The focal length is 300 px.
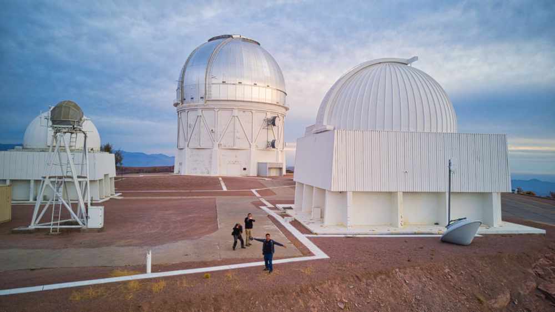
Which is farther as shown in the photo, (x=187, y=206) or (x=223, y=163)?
(x=223, y=163)

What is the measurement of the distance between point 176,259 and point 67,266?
378 centimetres

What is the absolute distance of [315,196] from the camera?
20.3 meters

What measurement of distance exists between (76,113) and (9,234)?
6937 mm

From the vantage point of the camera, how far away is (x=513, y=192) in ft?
128

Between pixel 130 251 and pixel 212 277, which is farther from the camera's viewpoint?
pixel 130 251

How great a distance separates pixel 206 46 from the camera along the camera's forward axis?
50.2 metres

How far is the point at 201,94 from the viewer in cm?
4762

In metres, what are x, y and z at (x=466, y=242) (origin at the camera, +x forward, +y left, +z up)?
(14.65, -9.08, -4.17)

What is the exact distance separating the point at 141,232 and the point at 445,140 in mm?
18225

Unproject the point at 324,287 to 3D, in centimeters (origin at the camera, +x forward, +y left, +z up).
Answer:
(1028, -158, -443)

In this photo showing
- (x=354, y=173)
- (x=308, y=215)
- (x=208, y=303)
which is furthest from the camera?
(x=308, y=215)

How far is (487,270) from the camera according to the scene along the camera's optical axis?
12648mm

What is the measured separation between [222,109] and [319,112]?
28.6 meters

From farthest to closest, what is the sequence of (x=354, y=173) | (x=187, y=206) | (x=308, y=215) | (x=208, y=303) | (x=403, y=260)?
(x=187, y=206) > (x=308, y=215) > (x=354, y=173) > (x=403, y=260) > (x=208, y=303)

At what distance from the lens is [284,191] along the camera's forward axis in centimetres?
3650

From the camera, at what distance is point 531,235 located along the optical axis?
17062mm

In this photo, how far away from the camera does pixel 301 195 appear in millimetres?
24203

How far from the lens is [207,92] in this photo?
156ft

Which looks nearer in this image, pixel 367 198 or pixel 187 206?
pixel 367 198

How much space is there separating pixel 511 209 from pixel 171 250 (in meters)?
28.3

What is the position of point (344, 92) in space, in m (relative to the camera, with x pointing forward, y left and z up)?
(20.70, -4.54, 4.32)

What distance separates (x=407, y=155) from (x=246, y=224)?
10.3 metres
